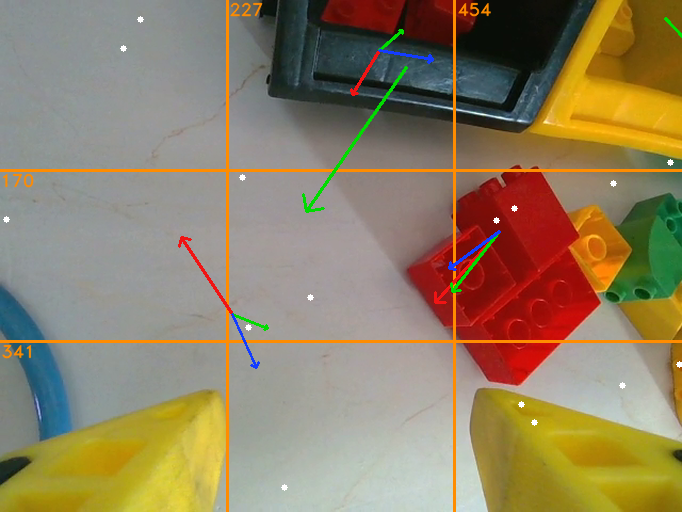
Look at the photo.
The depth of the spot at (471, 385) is 191 millimeters.
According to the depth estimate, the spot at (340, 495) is 163 millimeters from the camera.
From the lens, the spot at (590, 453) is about 71 millimeters away.
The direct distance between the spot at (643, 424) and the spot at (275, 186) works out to 226 millimeters.
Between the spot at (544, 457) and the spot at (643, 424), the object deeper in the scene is the spot at (643, 424).
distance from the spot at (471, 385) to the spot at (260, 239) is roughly 115 millimeters
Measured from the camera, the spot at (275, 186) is 178 millimeters away.
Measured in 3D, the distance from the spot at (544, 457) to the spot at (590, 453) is 15 millimeters.
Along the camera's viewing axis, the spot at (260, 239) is 171 millimeters out.
